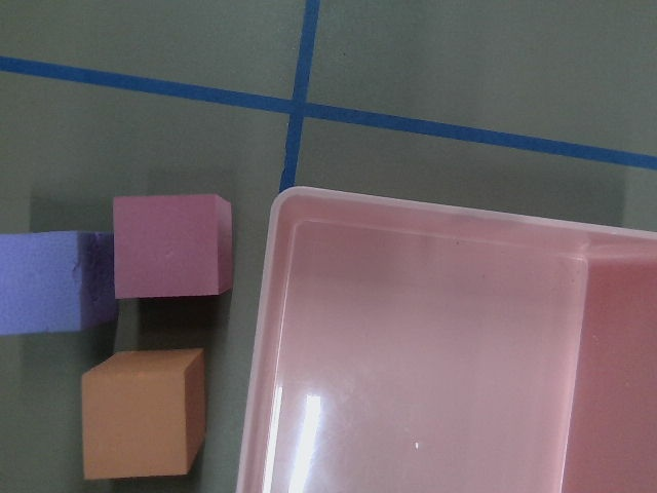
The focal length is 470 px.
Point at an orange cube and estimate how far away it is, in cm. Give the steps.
Pixel: (142, 395)
Opposite edges: (82, 416), (204, 411)
Size in the image = √((204 - 82)² + (416 - 411)²) = 122 px
True size ≈ 7.5 cm
Depth = focal length · true size / size in the image = 470 · 7.5 / 122 = 28.9 cm
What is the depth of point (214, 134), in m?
0.342
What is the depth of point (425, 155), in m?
0.353
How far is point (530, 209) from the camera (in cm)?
36.1
